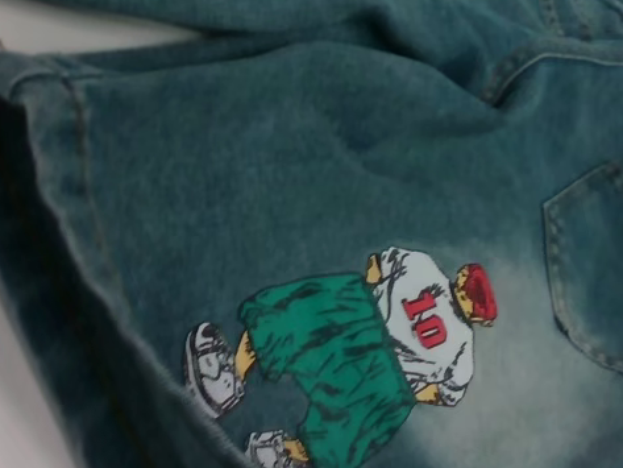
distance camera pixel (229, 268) Roughly 20.7 cm.
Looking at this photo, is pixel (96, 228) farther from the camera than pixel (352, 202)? No.
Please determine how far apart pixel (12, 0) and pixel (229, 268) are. Roughly 8.5 cm.
